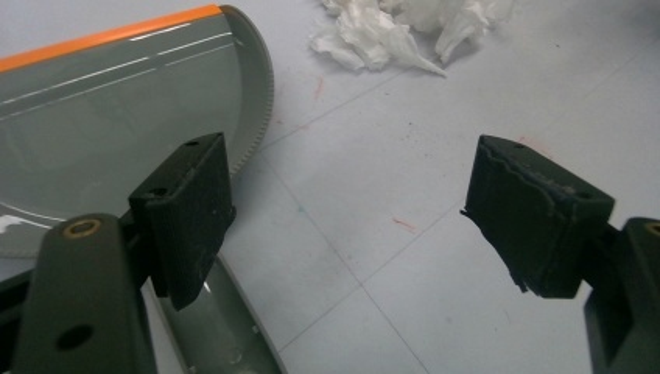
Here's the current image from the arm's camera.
Input: Which is farther away in this picture, the spot at pixel (357, 282) or the spot at pixel (122, 270)?
Output: the spot at pixel (357, 282)
Input: Q: distance between the spot at pixel (69, 95) and the spot at pixel (122, 270)?
Output: 180mm
Input: Can you tell me whether the spot at pixel (525, 198) or the spot at pixel (509, 116) is closer to the camera?
Output: the spot at pixel (525, 198)
Input: Where along the depth axis is the spot at pixel (69, 95), counting from the camera?
Output: 188mm
Input: Tell me: the spot at pixel (218, 190) or the spot at pixel (368, 127), which is nearer the camera?
Output: the spot at pixel (218, 190)
Input: how far between the spot at pixel (509, 116) and the spot at pixel (218, 190)
Output: 212mm
